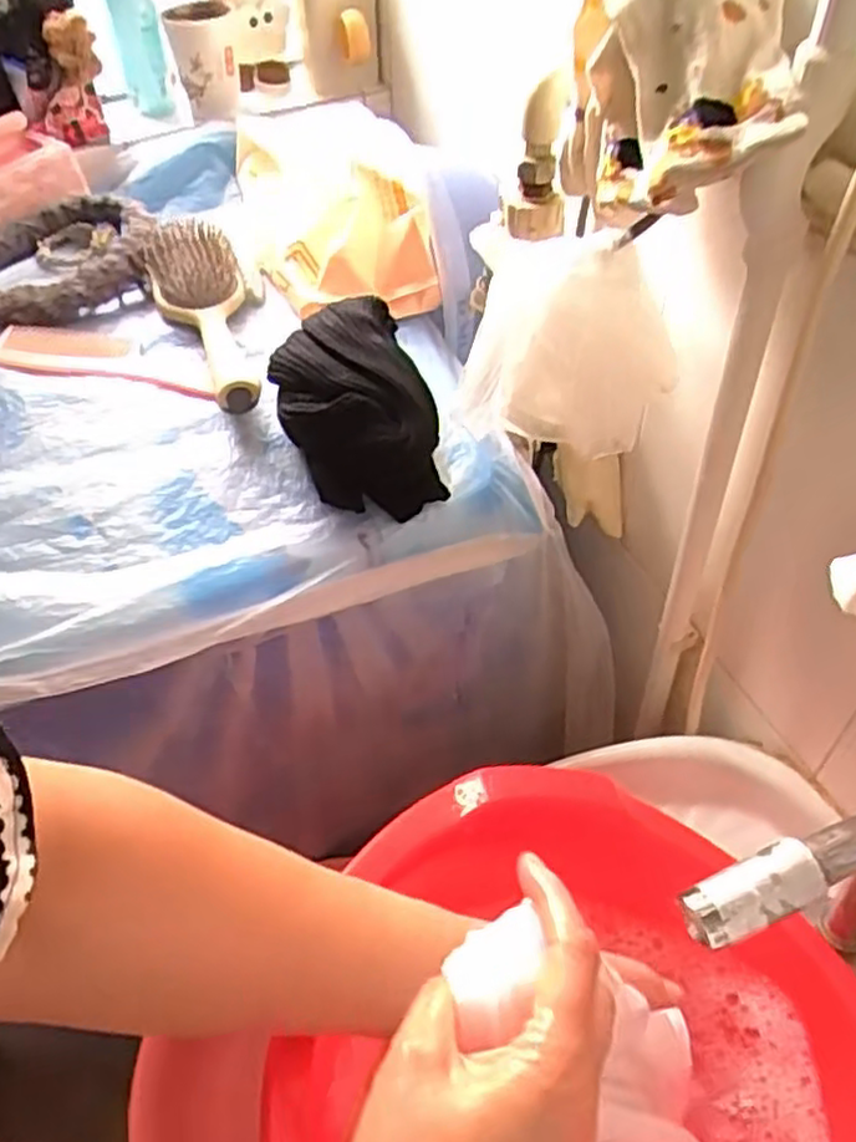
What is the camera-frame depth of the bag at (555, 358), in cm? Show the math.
Edge pixels: (596, 231), (595, 458)
True size across the view ≈ 13.5 cm
Size in pixels = √((596 − 595)² + (458 − 231)²) = 227 px
Focal length ≈ 840 px
Distance from the camera = focal length × true size / size in pixels = 840 × 13.5 / 227 = 50.0 cm
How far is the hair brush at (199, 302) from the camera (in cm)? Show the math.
Edge pixels: (155, 227), (261, 393)
True size across the view ≈ 15.1 cm
Size in pixels = √((261 − 155)² + (393 − 227)²) = 197 px
Distance from the camera = focal length × true size / size in pixels = 840 × 15.1 / 197 = 64.4 cm
